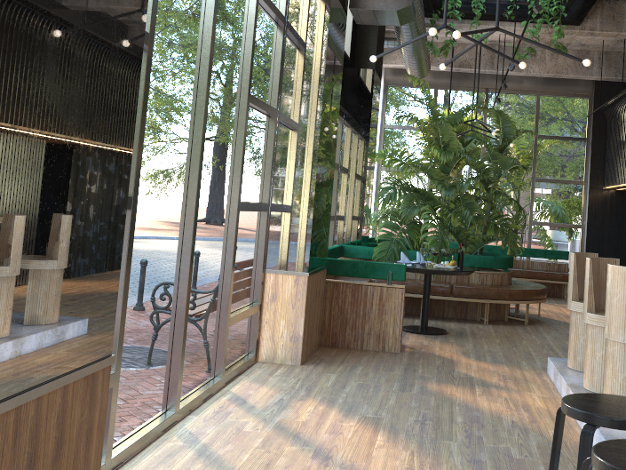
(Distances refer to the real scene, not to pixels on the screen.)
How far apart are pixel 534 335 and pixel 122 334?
6488mm

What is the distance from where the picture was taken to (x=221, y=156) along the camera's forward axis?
18.2ft

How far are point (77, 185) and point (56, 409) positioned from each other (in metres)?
0.69

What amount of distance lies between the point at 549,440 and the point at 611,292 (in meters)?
1.01

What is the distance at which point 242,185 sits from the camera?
243 inches

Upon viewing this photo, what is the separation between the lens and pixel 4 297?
223 centimetres

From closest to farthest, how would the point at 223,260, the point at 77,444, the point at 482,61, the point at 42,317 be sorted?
the point at 42,317, the point at 77,444, the point at 223,260, the point at 482,61

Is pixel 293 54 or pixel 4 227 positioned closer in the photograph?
pixel 4 227

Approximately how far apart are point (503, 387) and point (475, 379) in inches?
12.0

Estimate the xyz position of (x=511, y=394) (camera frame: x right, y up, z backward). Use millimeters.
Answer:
(1567, -1244, -6250)

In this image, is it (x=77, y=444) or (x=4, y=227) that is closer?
(x=4, y=227)

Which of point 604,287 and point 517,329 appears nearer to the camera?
point 604,287

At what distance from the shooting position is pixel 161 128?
14.4ft

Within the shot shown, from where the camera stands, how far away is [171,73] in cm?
445

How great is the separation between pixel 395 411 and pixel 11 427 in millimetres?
3537

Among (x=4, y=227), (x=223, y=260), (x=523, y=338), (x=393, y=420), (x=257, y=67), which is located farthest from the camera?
(x=523, y=338)

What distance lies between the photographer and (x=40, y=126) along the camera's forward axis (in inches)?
90.4

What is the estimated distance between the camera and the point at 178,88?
15.1 feet

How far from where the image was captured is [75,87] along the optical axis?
2.46 m

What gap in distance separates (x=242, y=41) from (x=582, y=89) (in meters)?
10.1

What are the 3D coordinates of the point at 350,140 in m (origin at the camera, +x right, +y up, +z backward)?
(0.51, 1.29, -10.77)

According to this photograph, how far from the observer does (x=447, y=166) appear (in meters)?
11.0

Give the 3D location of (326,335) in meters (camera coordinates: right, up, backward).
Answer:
(0.14, -0.96, -7.85)
